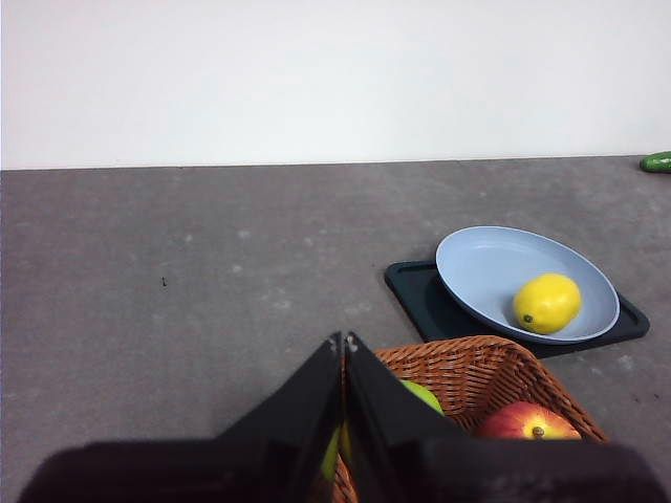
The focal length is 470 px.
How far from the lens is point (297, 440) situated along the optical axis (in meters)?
0.077

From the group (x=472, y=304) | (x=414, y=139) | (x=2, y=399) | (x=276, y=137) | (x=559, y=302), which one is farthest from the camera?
(x=414, y=139)

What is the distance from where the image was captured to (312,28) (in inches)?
26.98

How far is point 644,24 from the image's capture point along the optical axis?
2.744ft

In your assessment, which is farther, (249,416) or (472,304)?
(472,304)

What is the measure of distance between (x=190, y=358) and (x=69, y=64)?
0.446 m

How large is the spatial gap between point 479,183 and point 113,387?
0.651 m

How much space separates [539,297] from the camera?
481 millimetres

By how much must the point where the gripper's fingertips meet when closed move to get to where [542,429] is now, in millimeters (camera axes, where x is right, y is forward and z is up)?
(131, 181, -89)

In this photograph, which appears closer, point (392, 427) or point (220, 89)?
point (392, 427)

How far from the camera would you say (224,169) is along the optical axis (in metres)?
0.760

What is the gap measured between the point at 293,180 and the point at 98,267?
32.5cm

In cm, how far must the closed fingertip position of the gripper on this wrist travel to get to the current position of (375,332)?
35.7

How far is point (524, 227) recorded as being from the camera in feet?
2.329

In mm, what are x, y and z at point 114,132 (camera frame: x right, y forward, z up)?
(-326, 683, 171)

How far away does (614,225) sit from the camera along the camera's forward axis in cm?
75.0

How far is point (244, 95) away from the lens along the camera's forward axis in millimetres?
710

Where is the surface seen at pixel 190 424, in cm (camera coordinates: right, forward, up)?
(-11.9, 37.1, -13.4)

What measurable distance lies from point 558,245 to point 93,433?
54.6 centimetres

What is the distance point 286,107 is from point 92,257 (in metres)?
0.364

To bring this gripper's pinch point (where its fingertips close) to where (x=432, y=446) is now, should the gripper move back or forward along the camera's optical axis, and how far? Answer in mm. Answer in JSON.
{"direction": "back", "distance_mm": 77}

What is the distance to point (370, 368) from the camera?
0.107m

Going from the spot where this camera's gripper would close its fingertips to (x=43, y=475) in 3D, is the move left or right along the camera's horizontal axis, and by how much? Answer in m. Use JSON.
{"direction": "left", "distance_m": 0.033}

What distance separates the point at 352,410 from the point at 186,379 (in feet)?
1.106

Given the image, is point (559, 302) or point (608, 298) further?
point (608, 298)

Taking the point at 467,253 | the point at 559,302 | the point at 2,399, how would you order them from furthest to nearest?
the point at 467,253 → the point at 559,302 → the point at 2,399

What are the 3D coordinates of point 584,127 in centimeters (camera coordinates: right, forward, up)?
(47.6, 94.6, 24.7)
